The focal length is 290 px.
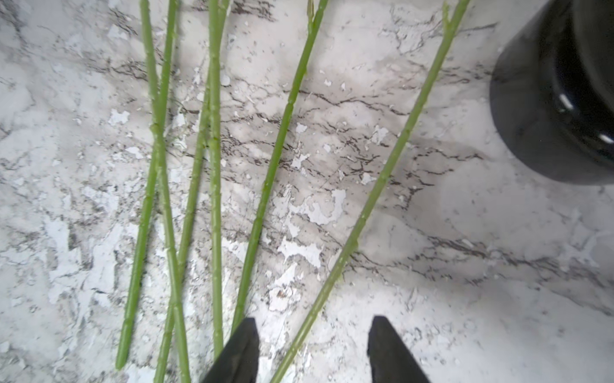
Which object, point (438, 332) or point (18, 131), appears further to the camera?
point (18, 131)

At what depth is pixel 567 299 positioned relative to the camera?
156 mm

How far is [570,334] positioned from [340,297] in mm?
119

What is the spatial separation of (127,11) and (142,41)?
26 millimetres

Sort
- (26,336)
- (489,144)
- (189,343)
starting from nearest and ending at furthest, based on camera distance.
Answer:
(489,144) < (189,343) < (26,336)

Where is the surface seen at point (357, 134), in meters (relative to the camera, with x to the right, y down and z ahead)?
(0.031, -0.033, 0.175)

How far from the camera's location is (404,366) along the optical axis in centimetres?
7.5

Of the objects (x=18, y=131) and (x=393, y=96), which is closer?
(x=393, y=96)

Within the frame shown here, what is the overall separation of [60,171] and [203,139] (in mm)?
117

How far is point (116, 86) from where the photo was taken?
0.670 ft

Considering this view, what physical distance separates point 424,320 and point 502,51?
147 millimetres

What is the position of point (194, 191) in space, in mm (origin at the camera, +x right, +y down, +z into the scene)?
(-73, 0, 188)

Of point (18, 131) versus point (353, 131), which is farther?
point (18, 131)

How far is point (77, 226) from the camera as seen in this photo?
0.206 meters

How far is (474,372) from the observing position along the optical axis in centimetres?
16.2

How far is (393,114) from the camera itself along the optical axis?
172 mm

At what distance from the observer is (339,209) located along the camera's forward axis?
0.577 ft

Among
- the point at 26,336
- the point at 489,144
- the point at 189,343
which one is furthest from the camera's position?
the point at 26,336

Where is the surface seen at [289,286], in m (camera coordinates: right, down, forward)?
(-0.011, 0.053, 0.180)

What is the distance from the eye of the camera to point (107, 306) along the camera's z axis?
0.656 feet

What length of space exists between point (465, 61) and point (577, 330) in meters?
0.146

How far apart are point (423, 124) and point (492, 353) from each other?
122 millimetres

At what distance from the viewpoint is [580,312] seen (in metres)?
0.155
